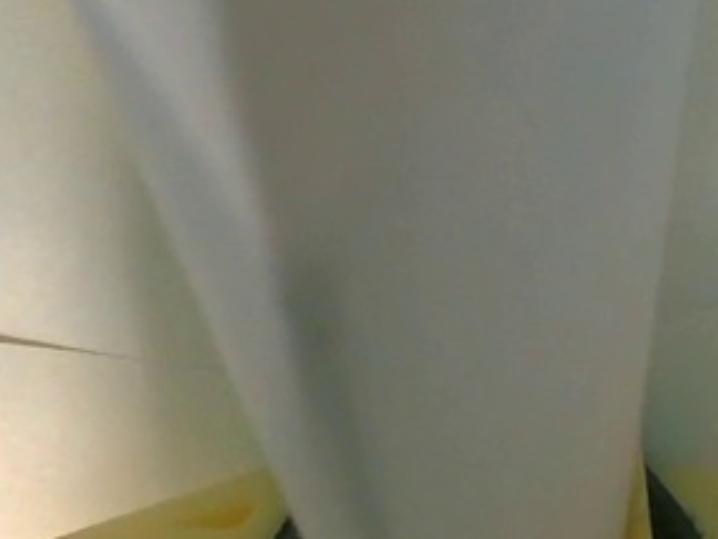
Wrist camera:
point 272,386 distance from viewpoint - 8.5 cm
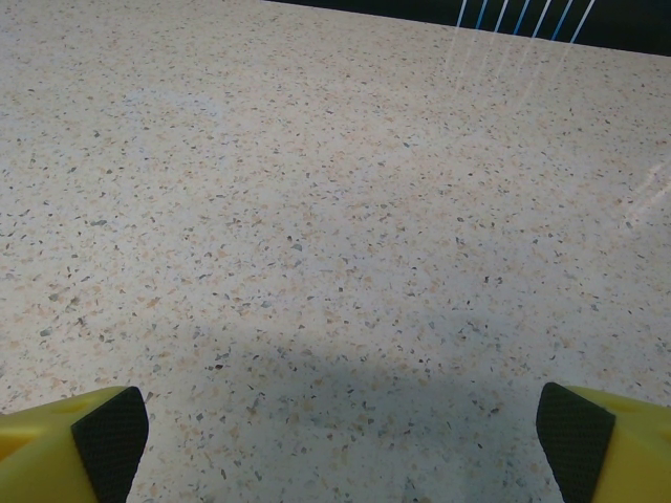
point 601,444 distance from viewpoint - 7.3 cm
